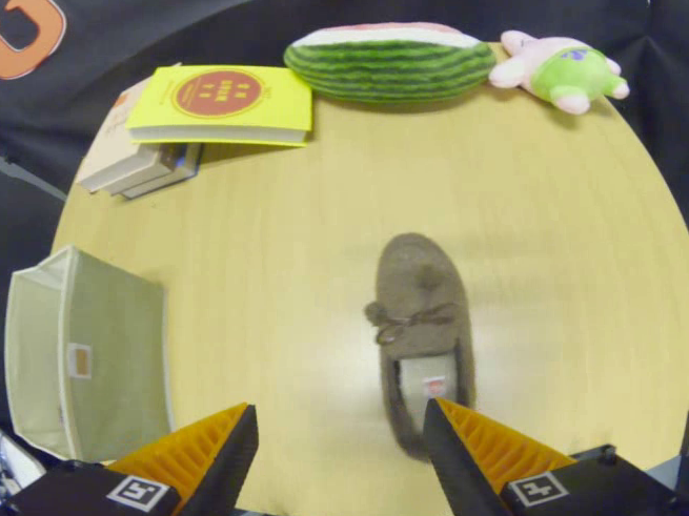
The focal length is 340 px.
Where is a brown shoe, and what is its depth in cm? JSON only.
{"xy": [418, 310], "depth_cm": 26.5}
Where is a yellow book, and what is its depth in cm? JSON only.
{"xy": [207, 102], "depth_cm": 40.7}
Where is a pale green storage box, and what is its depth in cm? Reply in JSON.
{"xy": [86, 370], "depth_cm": 28.2}
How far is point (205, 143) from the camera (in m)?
0.546
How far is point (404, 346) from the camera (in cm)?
25.9
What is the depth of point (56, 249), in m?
0.592
